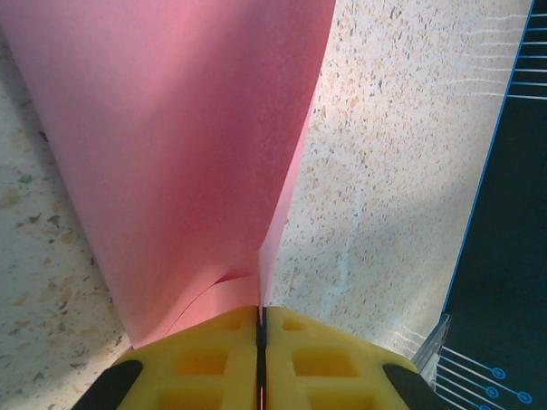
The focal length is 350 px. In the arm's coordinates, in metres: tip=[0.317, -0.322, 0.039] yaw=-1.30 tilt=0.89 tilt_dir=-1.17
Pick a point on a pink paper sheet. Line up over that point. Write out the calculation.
Pink paper sheet: pixel (171, 85)
Spot straight below the gripper: (187, 279)
Gap right in the image: about 0.001 m
Gap up in the image: about 0.059 m
Image right, in the arm's axes = (cos(yaw), sin(yaw)) = (cos(-1.30), sin(-1.30)) = (0.267, -0.964)
Image up, in the arm's axes = (-sin(yaw), cos(yaw)) = (0.964, 0.267)
Move = gap right * image right + gap up * image up = 0.001 * (0.267, -0.964) + 0.059 * (0.964, 0.267) = (0.057, 0.015) m
Target = tip + move = (0.317, -0.322) + (0.057, 0.015) = (0.374, -0.307) m
Distance to move = sqrt(0.057^2 + 0.015^2) = 0.059 m
Lined up before moving (within 0.02 m)? 0.059 >= 0.02, so no
